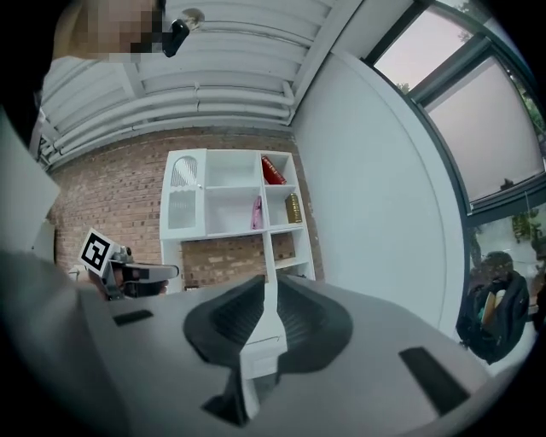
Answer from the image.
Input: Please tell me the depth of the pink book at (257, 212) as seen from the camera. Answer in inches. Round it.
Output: Approximately 35 in.
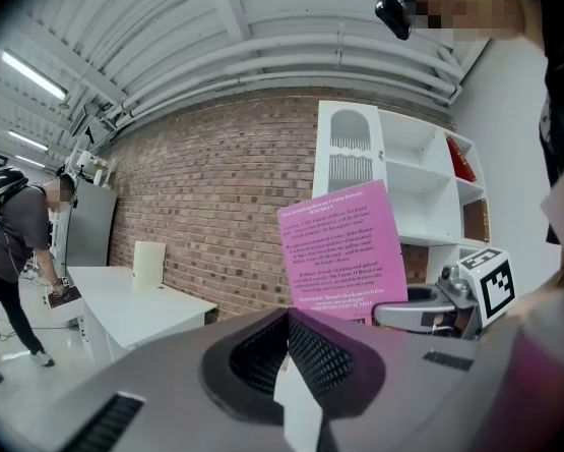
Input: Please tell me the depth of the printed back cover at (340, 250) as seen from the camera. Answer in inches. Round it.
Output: Approximately 8 in.
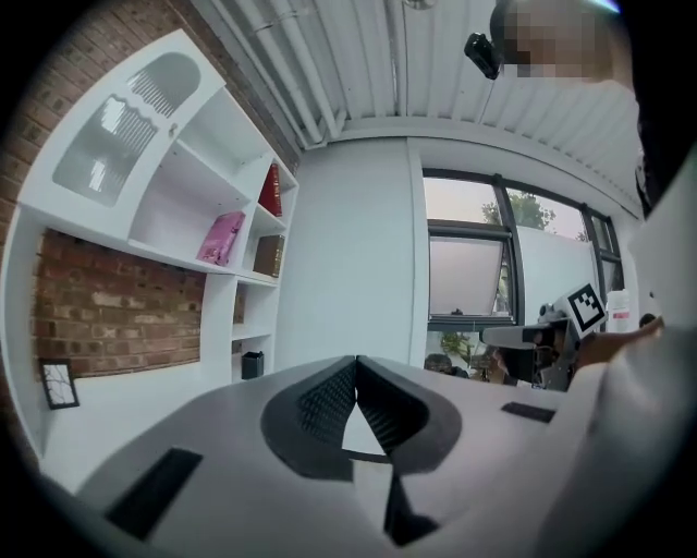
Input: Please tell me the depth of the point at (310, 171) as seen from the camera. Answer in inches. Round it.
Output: Approximately 53 in.
